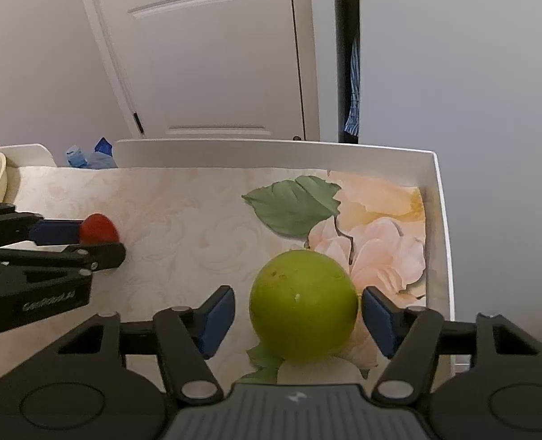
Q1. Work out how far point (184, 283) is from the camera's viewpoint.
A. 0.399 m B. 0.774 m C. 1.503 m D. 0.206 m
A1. D

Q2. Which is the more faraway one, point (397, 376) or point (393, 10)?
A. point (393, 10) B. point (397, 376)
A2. A

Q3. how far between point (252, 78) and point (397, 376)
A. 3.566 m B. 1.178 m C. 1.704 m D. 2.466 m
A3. B

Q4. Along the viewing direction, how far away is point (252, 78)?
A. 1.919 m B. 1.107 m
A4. B

